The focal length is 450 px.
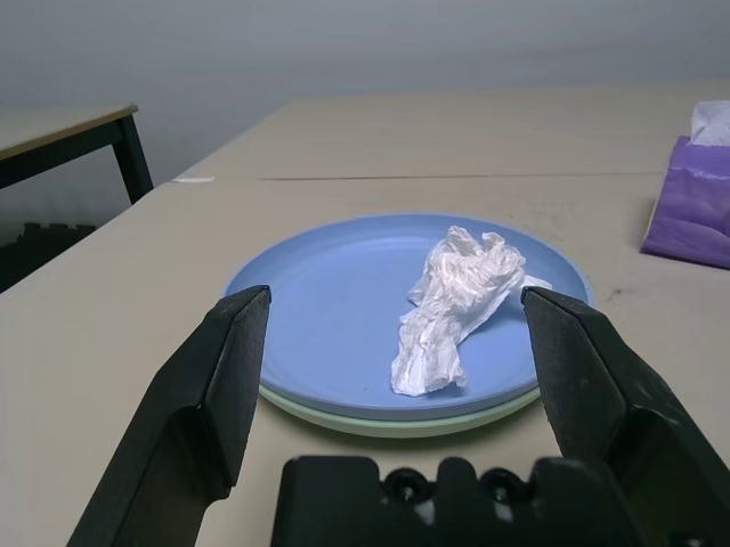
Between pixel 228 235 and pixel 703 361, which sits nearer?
pixel 703 361

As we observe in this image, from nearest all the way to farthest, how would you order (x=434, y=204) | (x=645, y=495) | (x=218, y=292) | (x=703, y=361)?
(x=645, y=495), (x=703, y=361), (x=218, y=292), (x=434, y=204)

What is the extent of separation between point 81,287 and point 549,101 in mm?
783

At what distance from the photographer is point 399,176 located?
0.498m

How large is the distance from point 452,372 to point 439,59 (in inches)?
55.45

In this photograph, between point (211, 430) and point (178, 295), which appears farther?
point (178, 295)

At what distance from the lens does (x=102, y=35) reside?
4.797 ft

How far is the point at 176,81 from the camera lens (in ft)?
4.975

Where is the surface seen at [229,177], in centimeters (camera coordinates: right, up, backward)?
(-16.2, 11.6, -53.5)

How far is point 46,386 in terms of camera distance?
23.5 centimetres

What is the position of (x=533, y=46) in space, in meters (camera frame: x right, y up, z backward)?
(0.504, 0.686, -1.338)

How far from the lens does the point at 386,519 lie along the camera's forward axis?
0.053 m

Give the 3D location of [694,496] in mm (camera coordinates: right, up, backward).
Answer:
(48, -32, -64)

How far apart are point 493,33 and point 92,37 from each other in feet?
4.233

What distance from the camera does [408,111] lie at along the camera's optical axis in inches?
32.11

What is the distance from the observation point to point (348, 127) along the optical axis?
2.418 feet

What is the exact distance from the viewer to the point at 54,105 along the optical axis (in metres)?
1.604

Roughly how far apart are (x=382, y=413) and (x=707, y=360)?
0.171 m

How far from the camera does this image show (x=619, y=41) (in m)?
1.306

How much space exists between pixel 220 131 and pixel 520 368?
160.9 cm

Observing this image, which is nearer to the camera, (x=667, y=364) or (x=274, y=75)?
(x=667, y=364)

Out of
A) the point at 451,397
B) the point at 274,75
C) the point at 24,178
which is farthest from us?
the point at 274,75

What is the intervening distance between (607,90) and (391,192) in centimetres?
67.0
